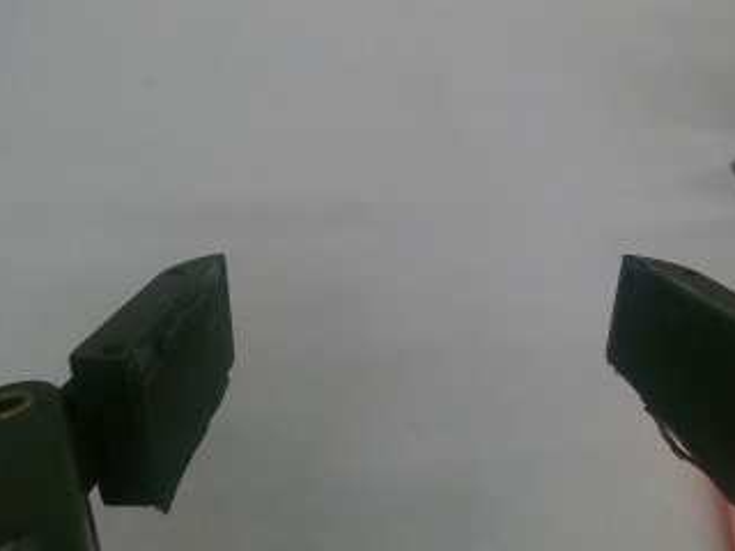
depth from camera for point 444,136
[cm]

Its depth is about 21.1 cm.

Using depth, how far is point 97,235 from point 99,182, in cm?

Estimated: 2.3 cm.

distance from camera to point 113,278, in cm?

It's 15.0 cm away.

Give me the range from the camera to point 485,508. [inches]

The depth is 5.1 in.

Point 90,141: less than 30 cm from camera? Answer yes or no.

Yes

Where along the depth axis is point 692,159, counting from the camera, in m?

It's 0.232 m away.

